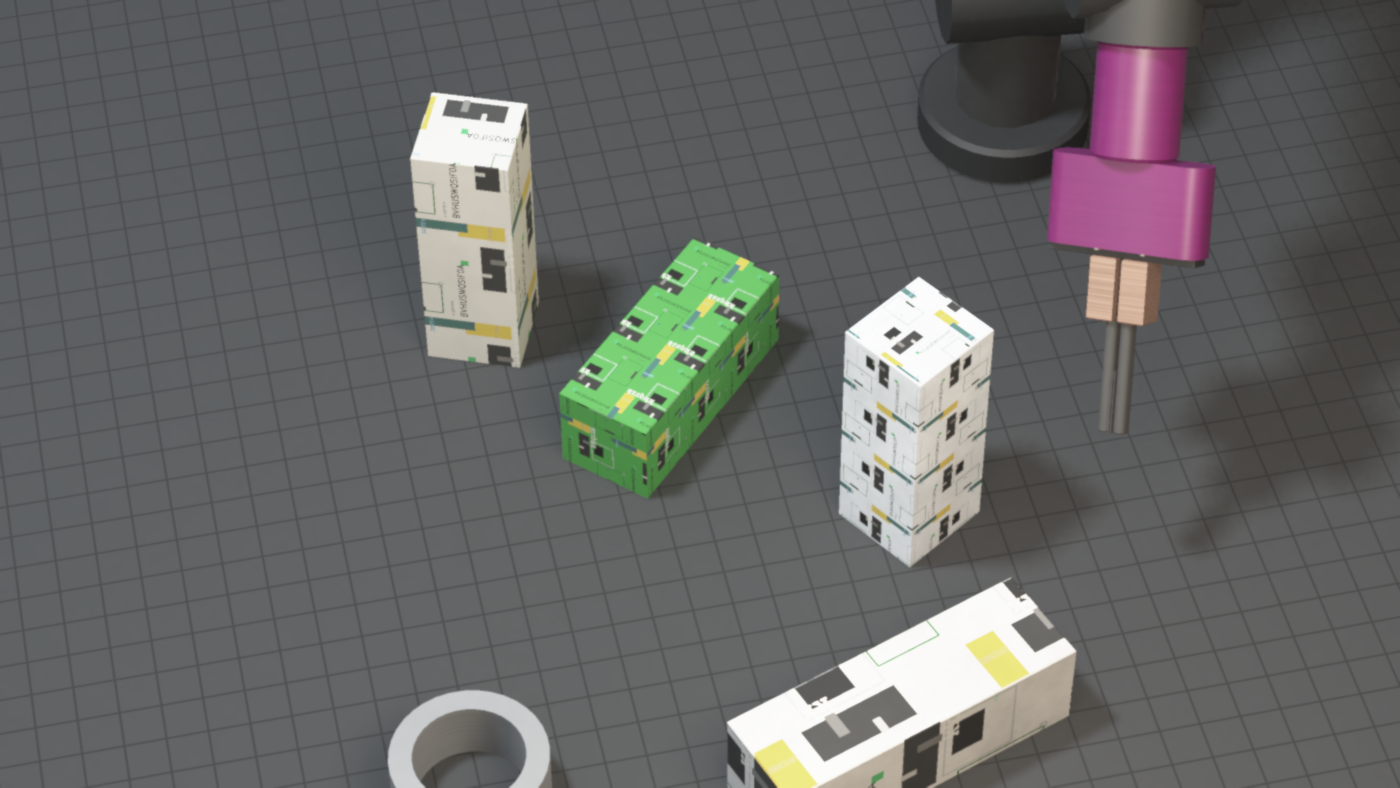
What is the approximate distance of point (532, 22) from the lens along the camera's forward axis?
298.0 centimetres

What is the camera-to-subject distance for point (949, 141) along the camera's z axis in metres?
2.843

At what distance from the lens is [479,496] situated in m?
2.650

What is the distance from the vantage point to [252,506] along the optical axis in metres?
2.645

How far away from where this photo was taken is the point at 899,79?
9.623 ft

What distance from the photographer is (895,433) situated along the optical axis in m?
2.517

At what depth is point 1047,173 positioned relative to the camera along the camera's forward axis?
112.39 inches

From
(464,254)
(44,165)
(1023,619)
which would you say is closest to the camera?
(1023,619)

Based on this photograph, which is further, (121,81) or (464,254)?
(121,81)

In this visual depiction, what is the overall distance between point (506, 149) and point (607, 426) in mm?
208

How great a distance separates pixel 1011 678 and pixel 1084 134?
1.905 ft

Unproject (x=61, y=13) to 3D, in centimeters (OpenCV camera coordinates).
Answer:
(-51.7, -30.8, 299.0)

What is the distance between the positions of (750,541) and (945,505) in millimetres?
142

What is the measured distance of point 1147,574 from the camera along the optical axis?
2.599 meters

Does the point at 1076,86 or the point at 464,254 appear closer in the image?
the point at 464,254

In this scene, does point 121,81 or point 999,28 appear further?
point 121,81

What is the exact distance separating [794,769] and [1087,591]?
30.2cm

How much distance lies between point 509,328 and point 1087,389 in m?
0.427

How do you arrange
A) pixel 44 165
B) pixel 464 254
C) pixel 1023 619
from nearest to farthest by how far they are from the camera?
pixel 1023 619 < pixel 464 254 < pixel 44 165

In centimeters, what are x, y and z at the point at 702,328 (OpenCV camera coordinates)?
(0.2, -4.7, 265.9)

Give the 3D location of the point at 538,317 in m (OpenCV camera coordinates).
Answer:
(-0.121, -0.057, 2.765)

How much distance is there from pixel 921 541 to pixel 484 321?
0.366 meters

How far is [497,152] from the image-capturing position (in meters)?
2.587
